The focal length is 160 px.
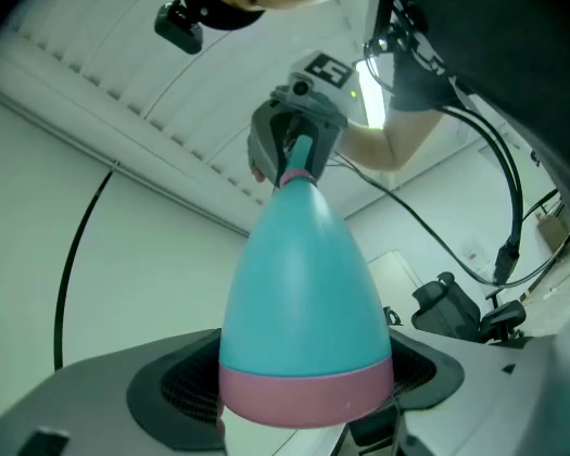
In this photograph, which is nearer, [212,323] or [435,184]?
[212,323]

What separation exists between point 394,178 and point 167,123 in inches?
119.37

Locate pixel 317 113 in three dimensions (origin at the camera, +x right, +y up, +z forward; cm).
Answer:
(3.6, 13.6, 17.5)

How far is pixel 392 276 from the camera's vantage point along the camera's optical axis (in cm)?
180.4

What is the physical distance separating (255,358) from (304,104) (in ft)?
0.752

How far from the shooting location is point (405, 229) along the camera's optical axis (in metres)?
2.169

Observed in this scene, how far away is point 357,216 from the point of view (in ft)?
8.993

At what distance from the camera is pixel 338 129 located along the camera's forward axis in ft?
0.571

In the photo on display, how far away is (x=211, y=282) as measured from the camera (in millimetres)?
1278

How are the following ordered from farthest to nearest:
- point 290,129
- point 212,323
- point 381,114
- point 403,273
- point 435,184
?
point 435,184 > point 403,273 > point 381,114 > point 212,323 > point 290,129

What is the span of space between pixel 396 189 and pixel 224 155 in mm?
2762

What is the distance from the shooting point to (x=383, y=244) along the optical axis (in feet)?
7.418

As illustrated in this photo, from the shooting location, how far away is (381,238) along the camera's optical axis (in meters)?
2.329

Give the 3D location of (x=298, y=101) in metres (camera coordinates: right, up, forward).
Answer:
(0.012, 0.148, 0.170)

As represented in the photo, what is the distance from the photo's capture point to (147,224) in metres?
1.059

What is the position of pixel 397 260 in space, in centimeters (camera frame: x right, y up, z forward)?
(152.0, -40.6, 189.3)

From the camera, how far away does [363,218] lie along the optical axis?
266.1cm

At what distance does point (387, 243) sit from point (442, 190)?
139.7cm

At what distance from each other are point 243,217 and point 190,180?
0.739 m

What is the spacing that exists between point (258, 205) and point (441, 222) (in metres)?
2.753

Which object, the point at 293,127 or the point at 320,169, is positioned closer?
the point at 320,169

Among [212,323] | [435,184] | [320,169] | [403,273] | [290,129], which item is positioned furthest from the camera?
[435,184]
